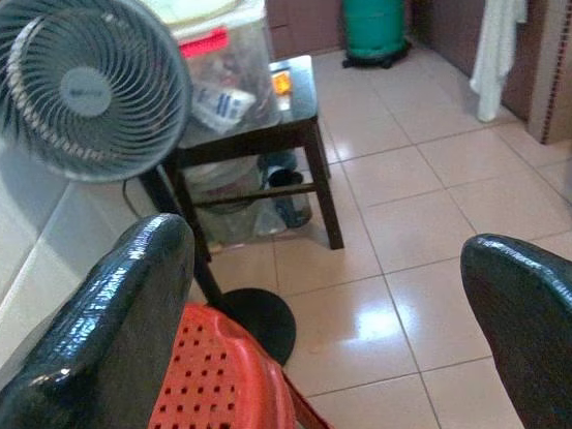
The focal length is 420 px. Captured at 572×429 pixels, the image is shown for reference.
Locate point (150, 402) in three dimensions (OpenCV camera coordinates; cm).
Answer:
(-2.6, 3.6, 8.0)

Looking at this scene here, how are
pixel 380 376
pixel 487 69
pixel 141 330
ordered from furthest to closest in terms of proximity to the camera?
pixel 487 69, pixel 380 376, pixel 141 330

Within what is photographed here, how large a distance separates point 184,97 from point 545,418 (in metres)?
0.555

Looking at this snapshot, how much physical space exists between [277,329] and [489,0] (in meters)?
1.145

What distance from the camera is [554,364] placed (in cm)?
6.8

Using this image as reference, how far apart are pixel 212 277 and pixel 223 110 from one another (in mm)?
349

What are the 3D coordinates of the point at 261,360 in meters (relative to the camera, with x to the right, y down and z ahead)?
(-0.028, 0.164, 0.475)

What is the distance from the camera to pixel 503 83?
1361 millimetres

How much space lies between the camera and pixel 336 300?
3.350 feet

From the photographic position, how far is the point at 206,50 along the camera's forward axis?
780 mm

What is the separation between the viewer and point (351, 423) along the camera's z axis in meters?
0.813

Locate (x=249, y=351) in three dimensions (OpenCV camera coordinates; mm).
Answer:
(-39, 150, 463)

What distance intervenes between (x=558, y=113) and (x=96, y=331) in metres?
1.458

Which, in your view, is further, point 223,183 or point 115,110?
point 223,183

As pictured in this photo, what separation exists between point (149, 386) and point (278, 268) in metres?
1.072

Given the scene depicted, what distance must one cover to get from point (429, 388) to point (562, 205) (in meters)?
0.629

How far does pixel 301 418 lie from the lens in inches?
25.77

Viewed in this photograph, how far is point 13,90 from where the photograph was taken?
0.550 m

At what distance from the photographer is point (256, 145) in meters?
0.937

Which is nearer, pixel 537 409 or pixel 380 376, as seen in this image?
pixel 537 409

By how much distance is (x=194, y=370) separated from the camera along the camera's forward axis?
45.1 cm

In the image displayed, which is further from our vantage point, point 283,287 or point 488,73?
point 488,73

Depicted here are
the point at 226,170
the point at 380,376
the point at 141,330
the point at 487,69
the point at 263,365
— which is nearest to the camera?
the point at 141,330
